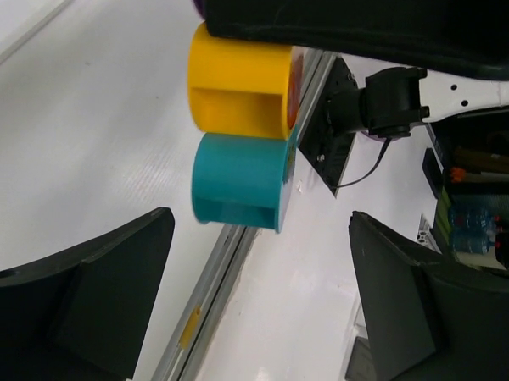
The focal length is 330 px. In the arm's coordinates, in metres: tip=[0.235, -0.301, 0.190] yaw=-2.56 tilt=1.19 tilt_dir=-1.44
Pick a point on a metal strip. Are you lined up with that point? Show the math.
Metal strip: pixel (180, 364)
Spot straight below the gripper: (102, 216)
Gap right in the picture ≈ 0.083 m
Gap up in the picture ≈ -0.143 m
Picture right, in the arm's axes = (cos(yaw), sin(yaw)) = (cos(-2.56), sin(-2.56)) = (-0.836, -0.549)
Picture up, in the arm's axes = (-sin(yaw), cos(yaw)) = (0.549, -0.836)
Move = gap right × picture right + gap up × picture up = 0.083 × (-0.836, -0.549) + (-0.143) × (0.549, -0.836) = (-0.148, 0.074) m
Goal = tip + move = (0.235, -0.301) + (-0.148, 0.074) = (0.087, -0.227) m
Length of the move = √((-0.148)² + 0.074²) = 0.165 m
Lined up (within 0.02 m)? 0.165 ≥ 0.02, so no
